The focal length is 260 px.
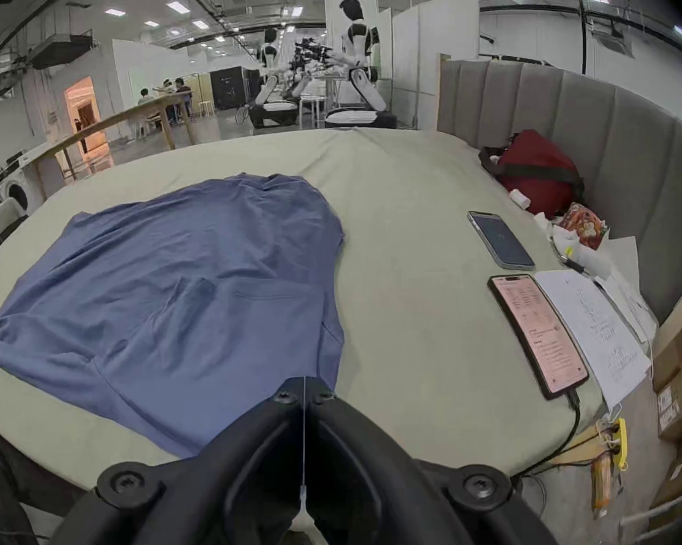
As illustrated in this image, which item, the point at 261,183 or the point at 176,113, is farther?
the point at 176,113

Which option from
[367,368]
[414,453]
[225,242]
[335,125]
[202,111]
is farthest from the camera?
[202,111]

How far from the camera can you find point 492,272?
0.305 metres

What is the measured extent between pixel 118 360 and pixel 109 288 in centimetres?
13.7

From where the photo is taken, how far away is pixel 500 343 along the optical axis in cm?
22.6

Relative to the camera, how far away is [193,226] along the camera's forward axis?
1.164 ft

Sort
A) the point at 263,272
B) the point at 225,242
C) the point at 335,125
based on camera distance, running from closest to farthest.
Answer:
the point at 263,272
the point at 225,242
the point at 335,125

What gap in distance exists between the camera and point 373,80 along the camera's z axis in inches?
80.14

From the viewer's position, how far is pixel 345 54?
168.9cm

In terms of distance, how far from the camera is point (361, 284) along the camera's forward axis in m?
0.282

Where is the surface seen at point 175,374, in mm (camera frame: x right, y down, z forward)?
(-144, 93, 182)

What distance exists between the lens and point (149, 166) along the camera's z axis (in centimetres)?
72.2

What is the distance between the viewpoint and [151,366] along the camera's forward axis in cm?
18.2

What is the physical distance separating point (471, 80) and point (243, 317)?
1.033 meters

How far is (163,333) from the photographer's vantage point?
20.7cm

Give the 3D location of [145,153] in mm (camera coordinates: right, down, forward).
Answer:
(-3420, -2183, 3297)

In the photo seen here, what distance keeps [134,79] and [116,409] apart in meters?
7.971

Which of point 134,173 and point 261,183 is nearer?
point 261,183

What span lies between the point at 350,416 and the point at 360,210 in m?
0.361

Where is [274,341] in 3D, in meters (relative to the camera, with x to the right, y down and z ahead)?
(-0.059, 0.062, 0.219)

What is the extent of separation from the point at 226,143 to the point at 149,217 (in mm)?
614

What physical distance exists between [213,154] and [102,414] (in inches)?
32.49

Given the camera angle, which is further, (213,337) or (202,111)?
(202,111)
